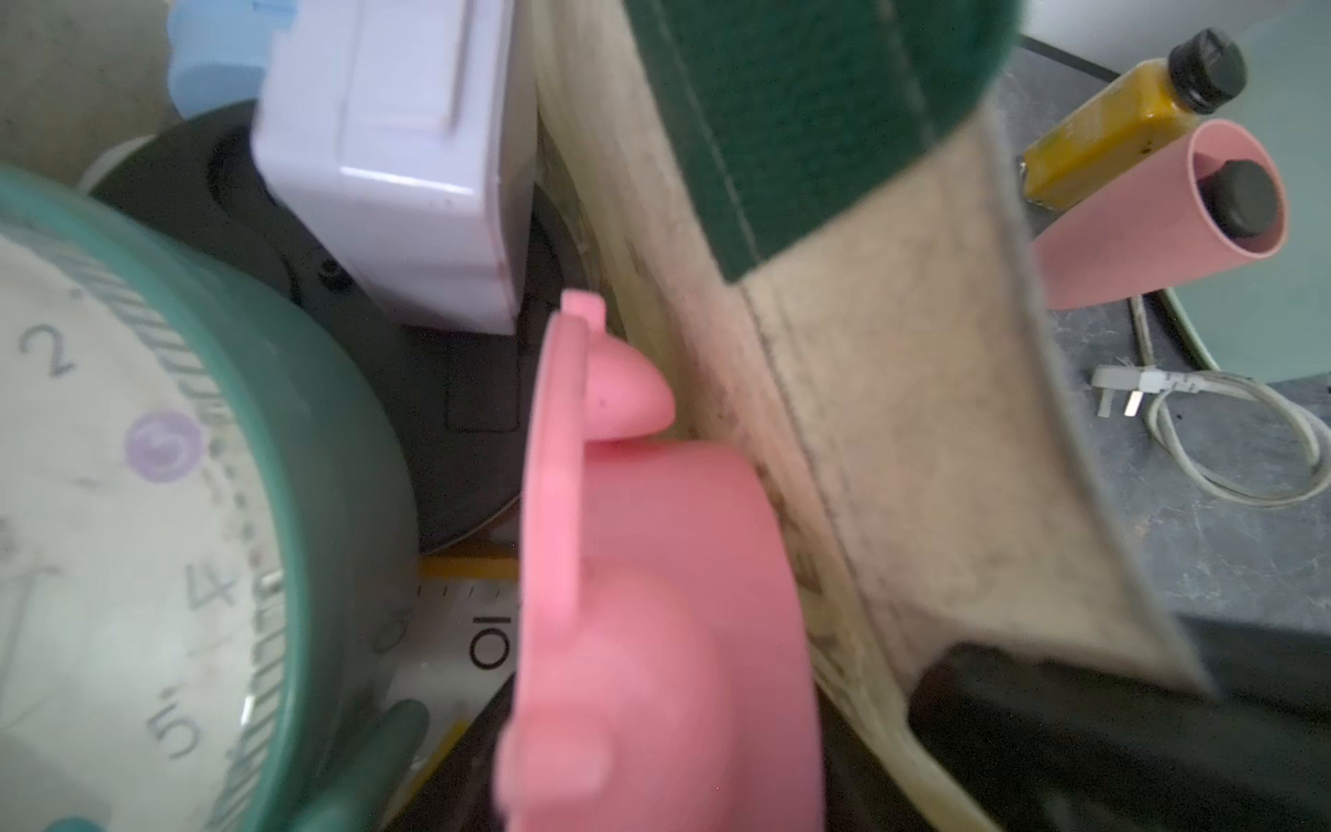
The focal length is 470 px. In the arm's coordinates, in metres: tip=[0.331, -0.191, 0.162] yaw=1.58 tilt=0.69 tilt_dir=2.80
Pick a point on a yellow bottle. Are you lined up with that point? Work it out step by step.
Yellow bottle: pixel (1153, 105)
Where the gripper would land if lowered vertically: (661, 683)
Offset right in the picture: about 0.333 m
Offset up in the picture: about 0.261 m
Picture right, in the arm's axes = (cos(yaw), sin(yaw)) = (cos(1.58), sin(1.58)) = (-0.009, 1.000)
Picture up, in the arm's axes = (-sin(yaw), cos(yaw)) = (-1.000, -0.009)
Move = offset right * picture right + offset up * picture up = 0.333 * (-0.009, 1.000) + 0.261 * (-1.000, -0.009) = (-0.264, 0.331) m
Goal = tip + move = (0.331, -0.191) + (-0.264, 0.331) = (0.067, 0.140) m
Length of the move = sqrt((-0.264)^2 + 0.331^2) = 0.423 m
Lined up (within 0.02 m)? 0.423 >= 0.02, so no
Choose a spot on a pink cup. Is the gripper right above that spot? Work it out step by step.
Pink cup: pixel (1139, 240)
Where the gripper would land if lowered vertically: (661, 683)
Offset right in the picture: about 0.317 m
Offset up in the picture: about 0.178 m
Picture right, in the arm's axes = (cos(yaw), sin(yaw)) = (cos(1.58), sin(1.58)) = (-0.009, 1.000)
Picture up, in the arm's axes = (-sin(yaw), cos(yaw)) = (-1.000, -0.009)
Move = offset right * picture right + offset up * picture up = 0.317 * (-0.009, 1.000) + 0.178 * (-1.000, -0.009) = (-0.181, 0.315) m
Goal = tip + move = (0.331, -0.191) + (-0.181, 0.315) = (0.150, 0.124) m
Length of the move = sqrt((-0.181)^2 + 0.315^2) = 0.363 m
Lined up (within 0.02 m)? 0.363 >= 0.02, so no
